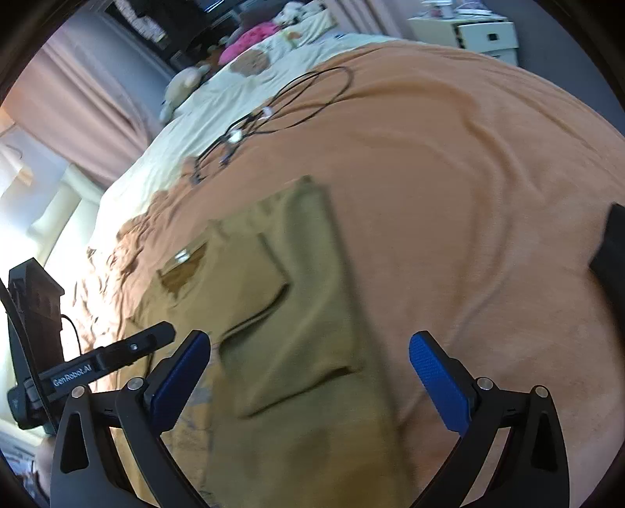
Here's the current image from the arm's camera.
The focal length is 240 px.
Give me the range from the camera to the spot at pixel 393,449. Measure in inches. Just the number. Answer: 5
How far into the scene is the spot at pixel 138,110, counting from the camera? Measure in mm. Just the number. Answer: 916
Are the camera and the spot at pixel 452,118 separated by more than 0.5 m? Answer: No
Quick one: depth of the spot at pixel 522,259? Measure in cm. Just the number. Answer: 14
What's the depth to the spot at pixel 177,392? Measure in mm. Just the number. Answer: 74
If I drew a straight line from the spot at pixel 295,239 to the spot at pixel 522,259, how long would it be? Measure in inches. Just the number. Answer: 9
